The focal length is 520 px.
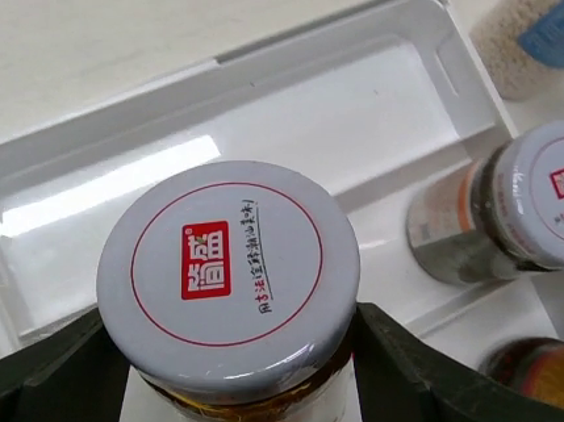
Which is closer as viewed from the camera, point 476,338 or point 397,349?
point 397,349

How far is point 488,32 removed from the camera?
1.043 feet

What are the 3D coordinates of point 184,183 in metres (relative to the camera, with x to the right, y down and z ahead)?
(-0.025, -0.007, 0.133)

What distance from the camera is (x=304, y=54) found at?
28.9cm

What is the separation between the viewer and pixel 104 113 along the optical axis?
0.244 m

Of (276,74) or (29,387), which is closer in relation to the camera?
(29,387)

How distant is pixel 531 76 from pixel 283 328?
270 mm

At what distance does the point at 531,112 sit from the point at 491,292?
0.122 m

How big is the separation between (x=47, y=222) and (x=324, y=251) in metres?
0.190

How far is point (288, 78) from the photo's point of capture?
11.83 inches

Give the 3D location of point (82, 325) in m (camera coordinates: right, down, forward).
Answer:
(-0.046, 0.026, 0.116)

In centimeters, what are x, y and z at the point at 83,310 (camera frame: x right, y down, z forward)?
(-9.9, 5.0, 25.0)

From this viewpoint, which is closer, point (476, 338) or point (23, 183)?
point (23, 183)

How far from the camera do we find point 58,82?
0.283m

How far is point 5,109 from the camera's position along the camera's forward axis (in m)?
0.274

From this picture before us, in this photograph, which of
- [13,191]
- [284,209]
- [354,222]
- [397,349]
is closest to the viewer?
[397,349]

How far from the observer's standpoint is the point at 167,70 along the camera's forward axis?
29.6cm

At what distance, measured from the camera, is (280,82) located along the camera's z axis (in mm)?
299

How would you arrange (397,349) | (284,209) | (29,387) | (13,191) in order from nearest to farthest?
(29,387) < (397,349) < (284,209) < (13,191)

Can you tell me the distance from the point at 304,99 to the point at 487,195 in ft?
0.404

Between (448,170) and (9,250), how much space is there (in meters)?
0.247

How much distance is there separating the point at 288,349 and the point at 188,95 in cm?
19.3

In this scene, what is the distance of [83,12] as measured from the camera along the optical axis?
294 mm
